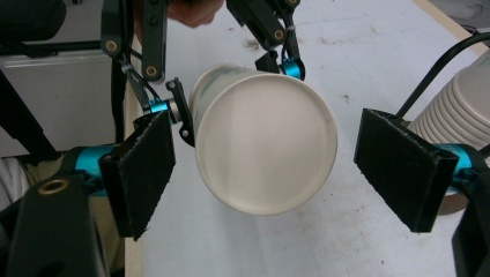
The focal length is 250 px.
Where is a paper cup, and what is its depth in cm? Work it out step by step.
Position in the image: (266, 129)
Opposite edges: (195, 139), (336, 139)
Apparent span = 336 - 195 = 141 px
True span ≈ 5.2 cm
Depth = focal length * true span / apparent span = 250 * 5.2 / 141 = 9.2 cm
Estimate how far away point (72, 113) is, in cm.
106.7
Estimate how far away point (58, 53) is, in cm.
119.2
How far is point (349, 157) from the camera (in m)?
0.27
